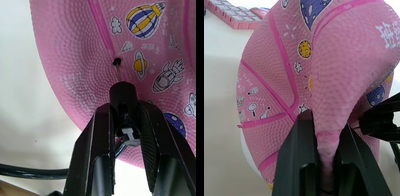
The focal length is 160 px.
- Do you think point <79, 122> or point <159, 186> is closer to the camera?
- Point <159, 186>, I think.
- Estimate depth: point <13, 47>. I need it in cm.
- Approximately 10.6 cm.
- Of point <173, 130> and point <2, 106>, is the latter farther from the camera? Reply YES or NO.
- YES
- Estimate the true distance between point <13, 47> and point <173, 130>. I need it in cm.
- Best guess: 10.6 cm.
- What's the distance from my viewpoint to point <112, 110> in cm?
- The depth is 8.7 cm.
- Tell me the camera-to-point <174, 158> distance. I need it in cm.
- Estimated at 5.6 cm.
